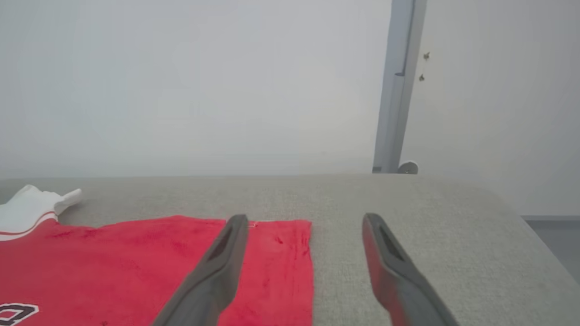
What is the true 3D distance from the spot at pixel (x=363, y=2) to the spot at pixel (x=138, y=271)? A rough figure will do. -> 50 centimeters
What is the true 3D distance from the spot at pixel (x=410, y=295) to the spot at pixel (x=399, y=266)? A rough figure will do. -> 1 centimeter
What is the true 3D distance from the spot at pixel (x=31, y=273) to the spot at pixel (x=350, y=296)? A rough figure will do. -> 31 centimeters
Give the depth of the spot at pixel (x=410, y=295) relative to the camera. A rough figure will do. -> 7 centimeters
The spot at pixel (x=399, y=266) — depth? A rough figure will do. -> 8 centimeters
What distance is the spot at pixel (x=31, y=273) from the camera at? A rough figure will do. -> 27 centimeters
